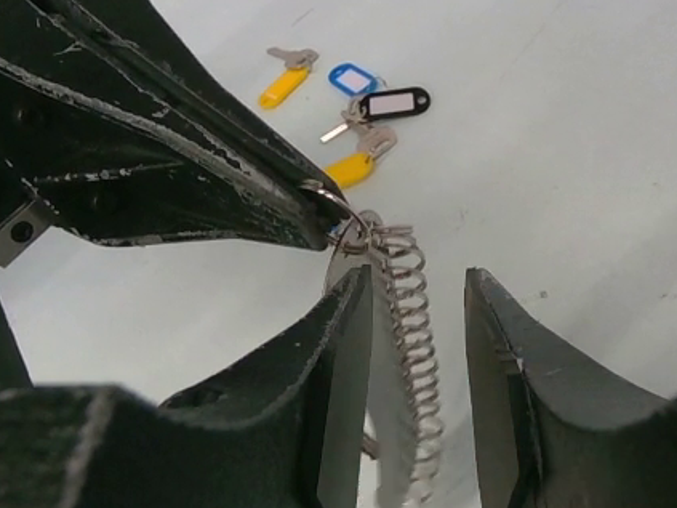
For the smooth yellow plastic tag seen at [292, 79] to get to the black-tagged key seen at [394, 103], it must be dragged across the image to the right.
Side of the gripper the yellow key seen at [352, 169] is on (as seen in the image): left
